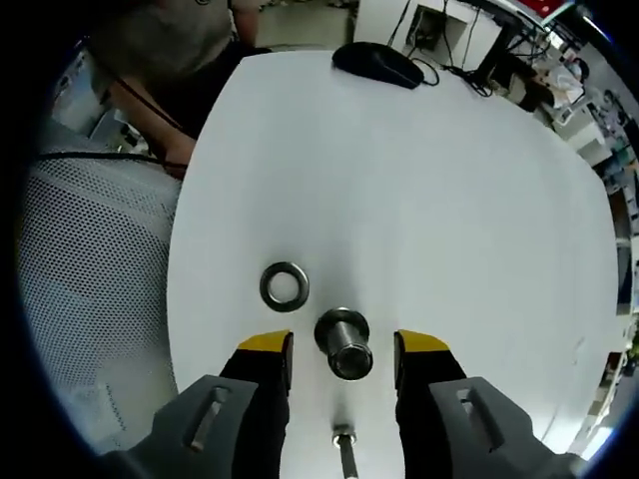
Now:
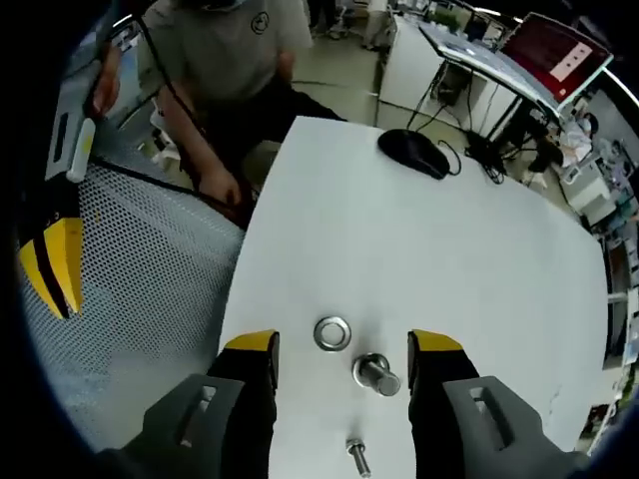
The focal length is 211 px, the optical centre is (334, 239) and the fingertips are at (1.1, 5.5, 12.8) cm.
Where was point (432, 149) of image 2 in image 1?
[402, 59]
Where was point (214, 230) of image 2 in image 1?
[151, 188]
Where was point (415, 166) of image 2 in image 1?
[381, 77]
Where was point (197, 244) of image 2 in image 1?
[136, 208]
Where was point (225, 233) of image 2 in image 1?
[159, 188]
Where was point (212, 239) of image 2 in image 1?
[149, 198]
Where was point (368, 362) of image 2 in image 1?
[336, 326]
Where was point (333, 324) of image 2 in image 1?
[284, 272]
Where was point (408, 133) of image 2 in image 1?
[372, 44]
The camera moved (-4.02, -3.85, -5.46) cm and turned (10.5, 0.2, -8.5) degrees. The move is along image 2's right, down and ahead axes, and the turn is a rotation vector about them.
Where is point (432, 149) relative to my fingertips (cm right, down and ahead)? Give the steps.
Match in image 1: (402, 59)
Lens distortion: too large to triangulate
Depth by eye ≈ 26.5 cm
Right of the camera ≈ 14.3 cm
Down from the camera ≈ -13.2 cm
From the fingertips = (right, down, depth) - fingertips = (14.3, -13.2, 26.5) - (1.1, 5.5, 12.8) = (13.2, -18.7, 13.7) cm
Between the fingers? no
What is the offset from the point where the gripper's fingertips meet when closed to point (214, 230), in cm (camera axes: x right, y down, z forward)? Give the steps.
Match in image 1: (151, 188)
Lens distortion: too large to triangulate
Depth by eye ≈ 19.3 cm
Right of the camera ≈ -12.5 cm
Down from the camera ≈ -0.9 cm
From the fingertips = (right, down, depth) - fingertips = (-12.5, -0.9, 19.3) - (1.1, 5.5, 12.8) = (-13.6, -6.4, 6.5) cm
Between the fingers? no
